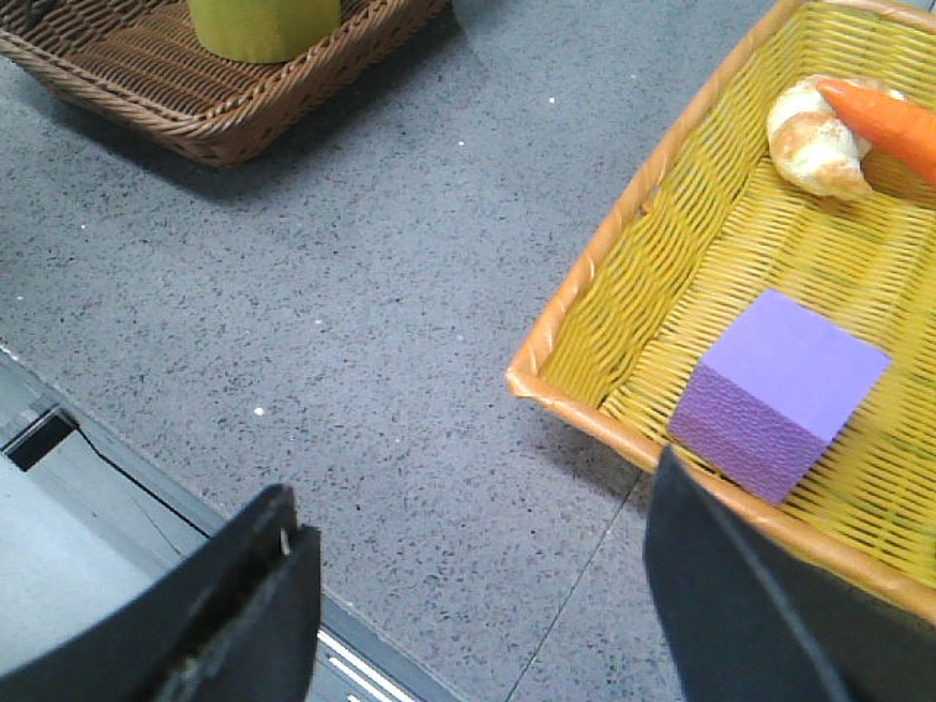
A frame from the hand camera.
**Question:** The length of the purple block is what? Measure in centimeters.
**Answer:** About 8.2 centimeters.

